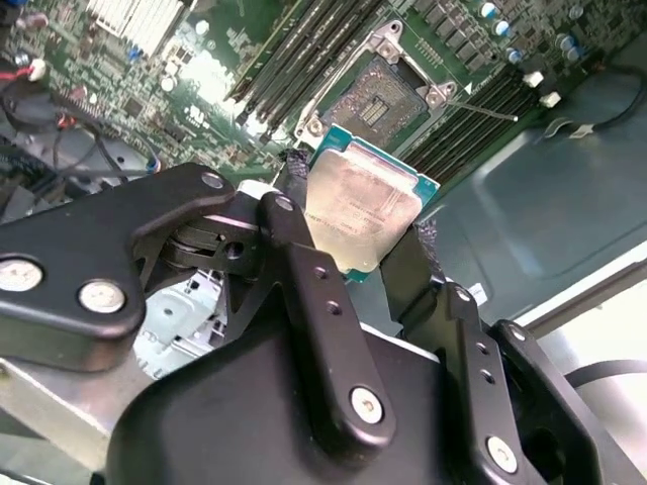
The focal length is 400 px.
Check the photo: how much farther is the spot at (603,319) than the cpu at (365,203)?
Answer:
206 mm
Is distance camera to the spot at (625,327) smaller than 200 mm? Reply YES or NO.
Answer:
NO
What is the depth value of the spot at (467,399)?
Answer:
75 mm
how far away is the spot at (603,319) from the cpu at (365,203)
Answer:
321 mm
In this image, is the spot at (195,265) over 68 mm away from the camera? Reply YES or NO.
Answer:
YES
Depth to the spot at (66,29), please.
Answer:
260 mm
